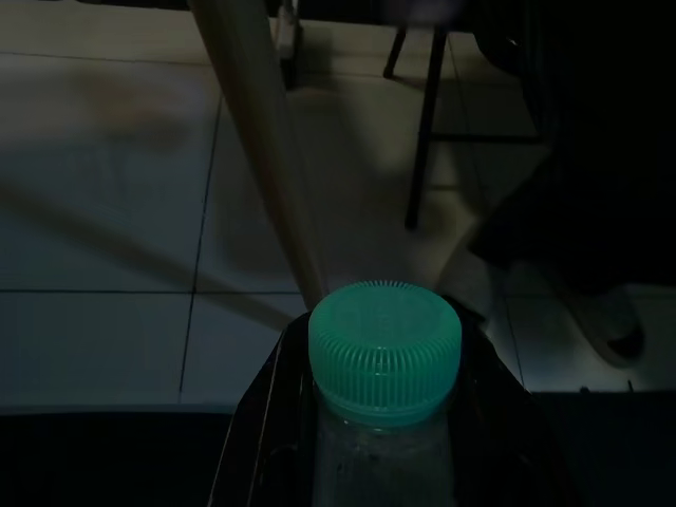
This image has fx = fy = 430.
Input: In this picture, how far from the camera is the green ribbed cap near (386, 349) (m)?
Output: It's about 0.064 m away.
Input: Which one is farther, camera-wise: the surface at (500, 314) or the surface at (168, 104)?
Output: I'd go with the surface at (168, 104).
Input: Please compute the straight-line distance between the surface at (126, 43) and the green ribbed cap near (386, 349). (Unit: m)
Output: Roughly 1.024 m.
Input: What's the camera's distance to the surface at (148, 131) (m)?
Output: I'd say 0.805 m.
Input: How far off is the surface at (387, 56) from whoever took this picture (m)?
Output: 0.924 m, roughly.
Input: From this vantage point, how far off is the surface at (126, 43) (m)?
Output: I'd estimate 0.880 m.
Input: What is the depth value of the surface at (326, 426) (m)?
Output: Maybe 0.070 m.
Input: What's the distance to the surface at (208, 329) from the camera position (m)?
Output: It's 0.625 m away.
